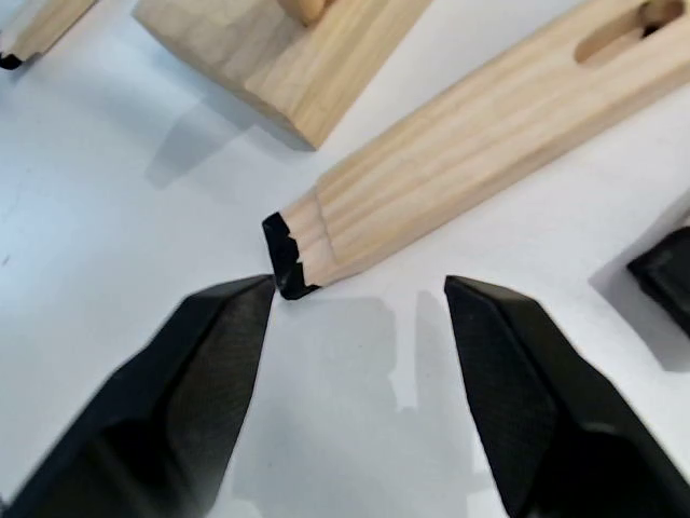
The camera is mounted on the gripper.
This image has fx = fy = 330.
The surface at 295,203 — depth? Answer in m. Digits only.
0.131
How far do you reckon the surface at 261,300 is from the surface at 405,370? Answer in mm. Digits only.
56
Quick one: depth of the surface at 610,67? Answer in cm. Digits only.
9.8
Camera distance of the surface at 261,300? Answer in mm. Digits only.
93
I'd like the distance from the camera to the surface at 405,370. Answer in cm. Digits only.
11.4
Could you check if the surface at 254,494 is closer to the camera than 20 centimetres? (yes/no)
yes
